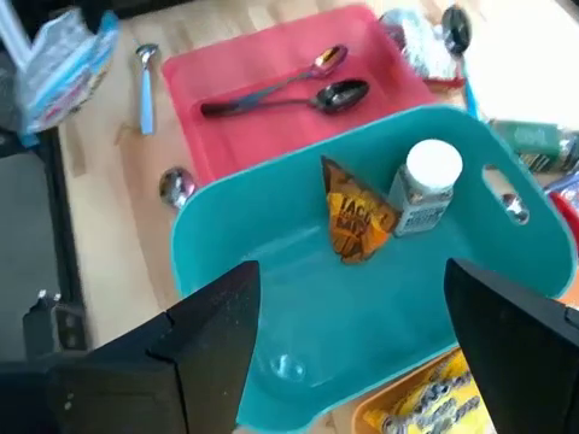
(1) Tool tip moves 500 mm along its heading. Still short of the brown packet afterwards?
Solution: Nope.
(2) How far forward must the end effector still travel before its fingertips draw level with the white-lidded jar?
Solution: The axial distance from the jaws to the white-lidded jar is 218 mm.
